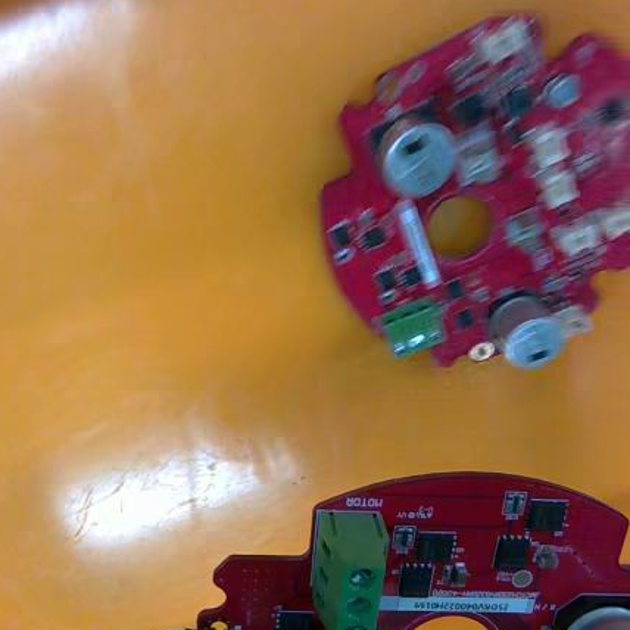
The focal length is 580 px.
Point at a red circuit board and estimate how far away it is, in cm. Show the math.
Location: (593, 136)
Opposite edges: (476, 27), (476, 345)
Apparent size = 345 − 27 = 318 px
Physical size ≈ 8.7 cm
Distance from the camera = focal length × physical size / apparent size = 580 × 8.7 / 318 = 15.9 cm
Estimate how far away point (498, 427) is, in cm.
20.8
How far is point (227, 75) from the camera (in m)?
0.143
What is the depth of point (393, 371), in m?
0.192
